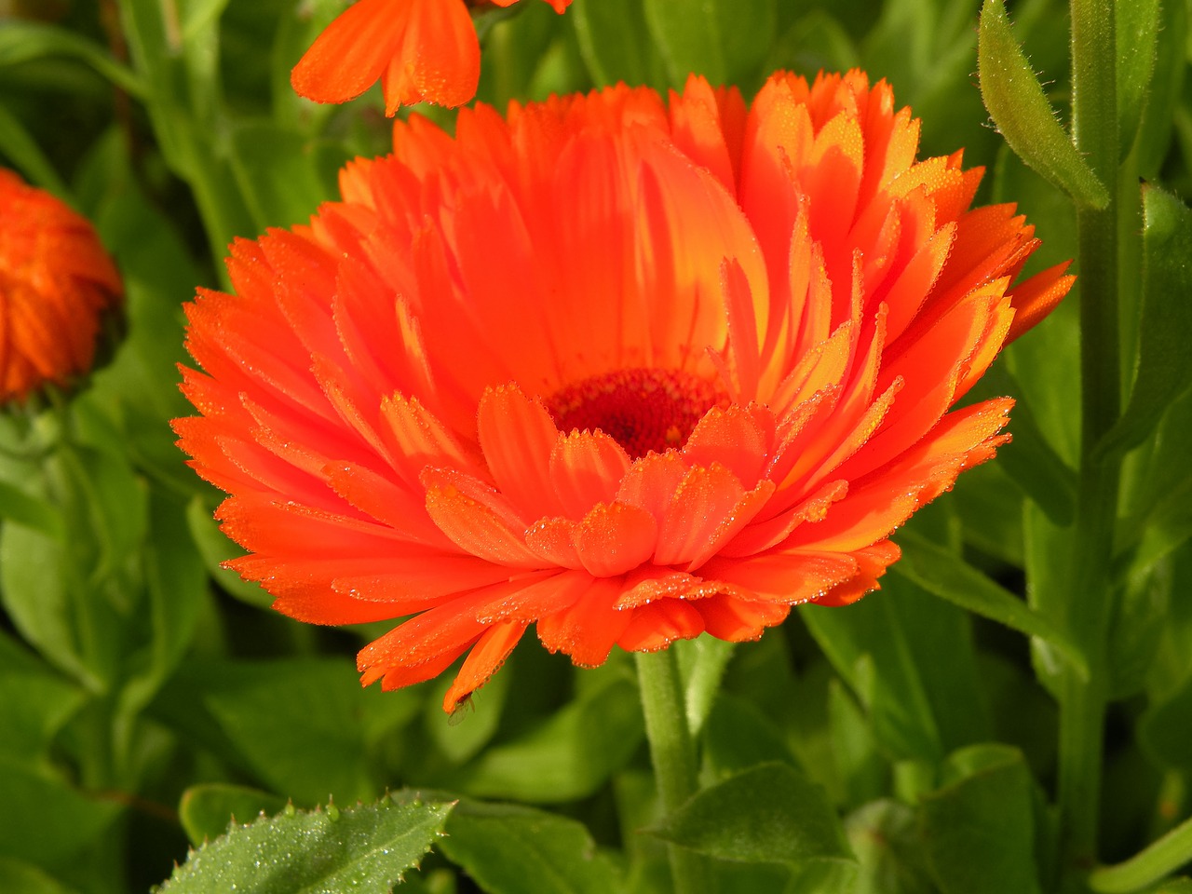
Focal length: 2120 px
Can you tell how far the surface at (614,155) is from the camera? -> 15.8 centimeters
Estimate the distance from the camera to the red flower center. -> 17.4 centimeters
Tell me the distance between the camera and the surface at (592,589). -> 13.4 centimeters
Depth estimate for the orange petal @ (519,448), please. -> 14.1 centimeters
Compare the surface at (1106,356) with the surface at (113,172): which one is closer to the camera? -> the surface at (1106,356)
